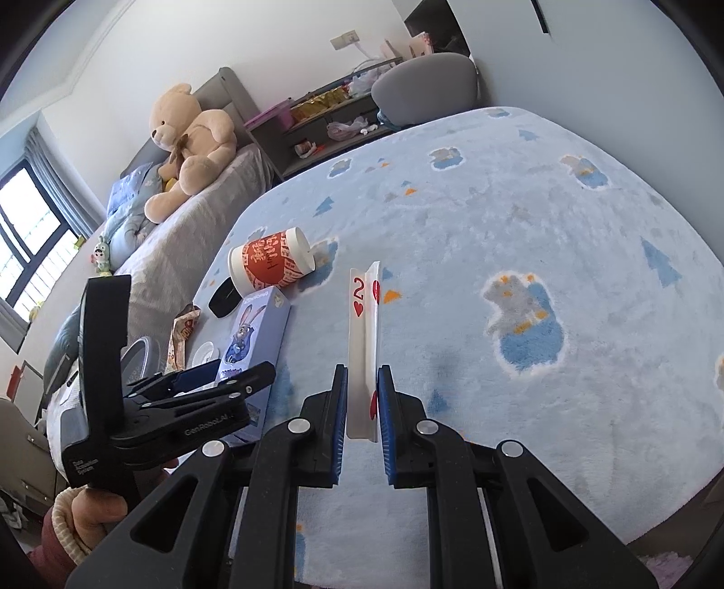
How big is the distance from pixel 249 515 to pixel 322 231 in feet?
1.148

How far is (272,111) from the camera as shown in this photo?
1252 mm

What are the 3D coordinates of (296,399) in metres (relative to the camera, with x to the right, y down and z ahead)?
(-0.053, 0.076, 0.208)

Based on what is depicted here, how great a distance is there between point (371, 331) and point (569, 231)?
0.205 m

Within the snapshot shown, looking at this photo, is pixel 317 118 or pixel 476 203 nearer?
pixel 476 203

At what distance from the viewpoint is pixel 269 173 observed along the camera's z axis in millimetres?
1469

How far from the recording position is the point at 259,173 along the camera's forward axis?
1.373 m

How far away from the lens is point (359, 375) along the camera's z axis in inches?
4.70

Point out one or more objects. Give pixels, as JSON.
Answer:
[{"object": "cream cuff", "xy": [65, 526]}]

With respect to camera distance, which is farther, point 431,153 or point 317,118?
point 317,118

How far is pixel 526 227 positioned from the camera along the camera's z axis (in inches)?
8.49

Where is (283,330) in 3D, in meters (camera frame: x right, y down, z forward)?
(-0.077, 0.026, 0.261)

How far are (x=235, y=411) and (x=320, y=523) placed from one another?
91mm

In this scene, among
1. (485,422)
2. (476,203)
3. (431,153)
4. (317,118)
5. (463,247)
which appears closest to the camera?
(485,422)

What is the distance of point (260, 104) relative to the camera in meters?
1.496

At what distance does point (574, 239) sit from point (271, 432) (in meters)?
0.254

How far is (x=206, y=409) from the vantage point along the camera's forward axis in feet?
0.408

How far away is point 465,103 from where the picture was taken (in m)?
0.696
